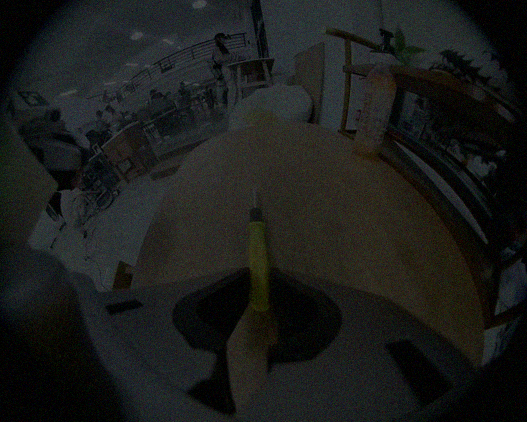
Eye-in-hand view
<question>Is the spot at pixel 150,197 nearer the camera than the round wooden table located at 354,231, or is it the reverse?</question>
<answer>The round wooden table located at 354,231</answer>
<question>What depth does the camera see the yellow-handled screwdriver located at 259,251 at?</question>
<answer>119 mm</answer>
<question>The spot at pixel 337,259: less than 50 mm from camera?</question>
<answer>No</answer>
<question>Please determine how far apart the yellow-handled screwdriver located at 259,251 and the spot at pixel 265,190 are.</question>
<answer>100 mm</answer>
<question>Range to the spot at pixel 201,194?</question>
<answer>204 mm</answer>
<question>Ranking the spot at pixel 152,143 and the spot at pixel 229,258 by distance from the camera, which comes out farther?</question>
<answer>The spot at pixel 152,143</answer>
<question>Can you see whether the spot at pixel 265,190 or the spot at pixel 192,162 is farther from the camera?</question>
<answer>The spot at pixel 192,162</answer>
